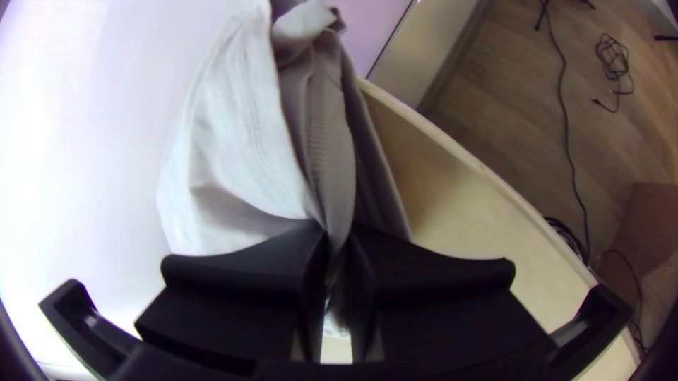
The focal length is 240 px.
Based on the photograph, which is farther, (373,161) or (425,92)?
(425,92)

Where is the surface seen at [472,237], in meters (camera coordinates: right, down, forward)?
(0.057, 0.032, 0.088)

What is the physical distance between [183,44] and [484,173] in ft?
1.133

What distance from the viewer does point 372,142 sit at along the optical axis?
0.101 metres

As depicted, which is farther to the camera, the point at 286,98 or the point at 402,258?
the point at 286,98

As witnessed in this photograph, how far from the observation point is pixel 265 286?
0.125 ft

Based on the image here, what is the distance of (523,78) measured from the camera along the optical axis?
0.606 meters

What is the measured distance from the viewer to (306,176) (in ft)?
0.311

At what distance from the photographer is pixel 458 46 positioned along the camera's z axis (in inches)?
29.57

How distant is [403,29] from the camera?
1.760 feet

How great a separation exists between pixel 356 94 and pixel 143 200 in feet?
1.387

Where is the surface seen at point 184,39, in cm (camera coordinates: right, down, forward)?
(-20.0, -15.9, 24.2)

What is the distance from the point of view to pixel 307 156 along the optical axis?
96 millimetres

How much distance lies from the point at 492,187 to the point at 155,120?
0.384 metres

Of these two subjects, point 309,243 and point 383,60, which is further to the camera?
point 383,60

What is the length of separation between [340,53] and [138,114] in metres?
0.313

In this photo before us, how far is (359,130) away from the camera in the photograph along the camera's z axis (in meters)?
0.104
